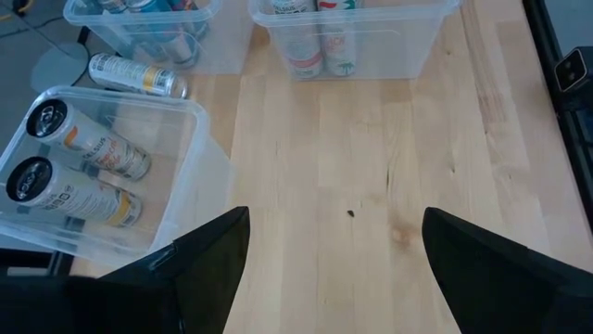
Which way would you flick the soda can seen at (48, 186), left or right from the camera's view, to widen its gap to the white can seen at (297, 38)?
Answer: left
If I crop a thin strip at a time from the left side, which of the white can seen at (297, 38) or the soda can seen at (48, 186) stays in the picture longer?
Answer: the white can
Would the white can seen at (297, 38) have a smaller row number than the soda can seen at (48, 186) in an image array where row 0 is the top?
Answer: yes
